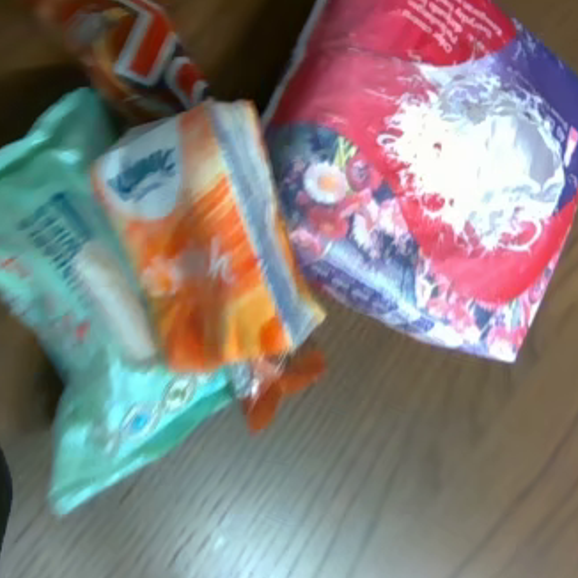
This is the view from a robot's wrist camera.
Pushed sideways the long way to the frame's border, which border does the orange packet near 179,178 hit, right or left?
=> right
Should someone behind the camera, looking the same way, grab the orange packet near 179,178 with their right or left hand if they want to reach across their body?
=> right
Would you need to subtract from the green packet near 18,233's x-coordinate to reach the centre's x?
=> no
